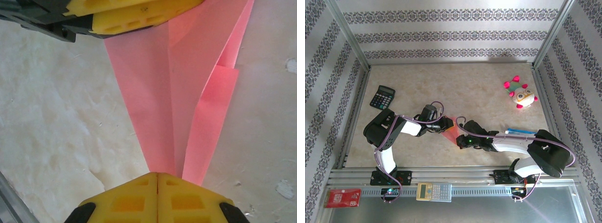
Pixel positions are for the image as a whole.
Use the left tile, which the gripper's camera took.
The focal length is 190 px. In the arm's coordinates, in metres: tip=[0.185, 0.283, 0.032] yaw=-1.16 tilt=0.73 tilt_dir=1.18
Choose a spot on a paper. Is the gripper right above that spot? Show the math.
Paper: pixel (161, 88)
Going straight down, the gripper lands at: (178, 171)
Offset right in the picture ≈ -0.011 m
Offset up in the picture ≈ 0.050 m
Picture right, in the arm's axes = (cos(yaw), sin(yaw)) = (cos(-1.16), sin(-1.16)) = (0.399, -0.917)
Picture up, in the arm's axes = (-sin(yaw), cos(yaw)) = (0.917, 0.399)
Move = offset right × picture right + offset up × picture up = -0.011 × (0.399, -0.917) + 0.050 × (0.917, 0.399) = (0.041, 0.030) m
New position = tip + move = (0.185, 0.283) + (0.041, 0.030) = (0.226, 0.313) m
Length of the move = √(0.041² + 0.030²) = 0.051 m
Lined up (within 0.02 m)? 0.051 ≥ 0.02, so no
